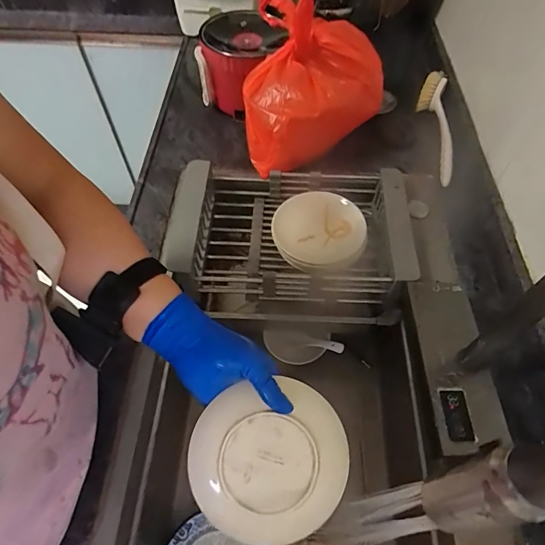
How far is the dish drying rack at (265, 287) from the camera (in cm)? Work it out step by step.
Edges: (161, 243), (418, 256)
Real size parallel to the image plane ≈ 42.4 cm
Size in pixels = √((418 − 161)² + (256 − 243)²) = 257 px
Focal length ≈ 400 px
Depth = focal length × real size / size in pixels = 400 × 42.4 / 257 = 66.0 cm
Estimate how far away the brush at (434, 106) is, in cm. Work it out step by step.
Edges: (434, 71), (443, 187)
Real size parallel to the image plane ≈ 22.4 cm
Size in pixels = √((443 − 434)² + (187 − 71)²) = 116 px
Depth = focal length × real size / size in pixels = 400 × 22.4 / 116 = 77.2 cm
